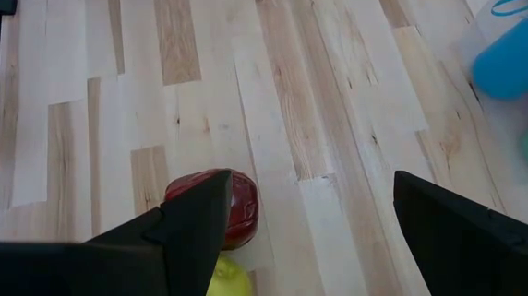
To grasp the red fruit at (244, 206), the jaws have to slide left.
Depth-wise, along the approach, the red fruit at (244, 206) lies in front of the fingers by 0.127 m.
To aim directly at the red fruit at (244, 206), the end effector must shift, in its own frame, down.
